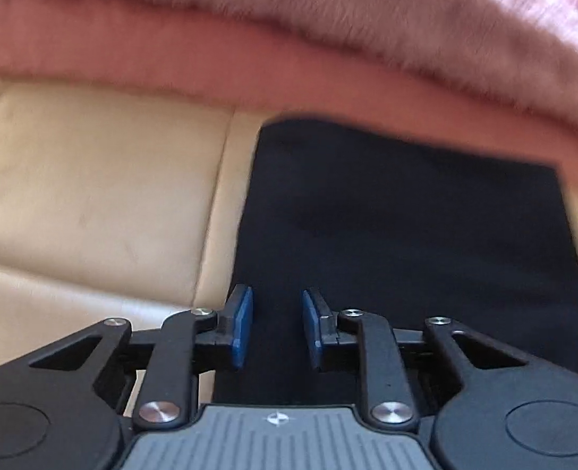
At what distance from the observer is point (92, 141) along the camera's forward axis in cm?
23.5

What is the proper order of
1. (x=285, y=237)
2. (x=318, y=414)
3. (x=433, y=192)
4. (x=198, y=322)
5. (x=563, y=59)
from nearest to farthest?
1. (x=318, y=414)
2. (x=198, y=322)
3. (x=285, y=237)
4. (x=433, y=192)
5. (x=563, y=59)

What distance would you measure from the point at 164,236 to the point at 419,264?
136mm

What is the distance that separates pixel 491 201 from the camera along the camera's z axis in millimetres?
227

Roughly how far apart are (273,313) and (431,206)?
0.11 m

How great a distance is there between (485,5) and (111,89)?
13.28 inches

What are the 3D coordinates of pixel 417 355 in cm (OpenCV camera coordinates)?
(3.3, 3.1, 9.3)

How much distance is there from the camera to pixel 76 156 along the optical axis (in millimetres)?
226

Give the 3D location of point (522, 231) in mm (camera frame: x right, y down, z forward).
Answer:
(149, 1, 220)

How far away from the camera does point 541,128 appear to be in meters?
0.35

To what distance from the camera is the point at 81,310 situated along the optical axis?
0.18m

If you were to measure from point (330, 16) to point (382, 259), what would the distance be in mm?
214

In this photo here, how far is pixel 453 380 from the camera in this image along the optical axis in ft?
0.24

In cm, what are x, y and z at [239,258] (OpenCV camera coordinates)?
(-2.3, 1.1, 18.1)

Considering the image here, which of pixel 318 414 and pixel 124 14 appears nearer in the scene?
pixel 318 414

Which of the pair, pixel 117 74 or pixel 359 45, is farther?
pixel 359 45

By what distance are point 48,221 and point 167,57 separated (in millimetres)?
162

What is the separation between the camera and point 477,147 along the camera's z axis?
1.056 feet

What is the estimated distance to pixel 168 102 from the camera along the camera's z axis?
271 millimetres

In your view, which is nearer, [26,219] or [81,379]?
[81,379]

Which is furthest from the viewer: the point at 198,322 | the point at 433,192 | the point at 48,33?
the point at 48,33

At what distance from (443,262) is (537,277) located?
0.07 meters

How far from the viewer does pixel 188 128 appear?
0.26 meters
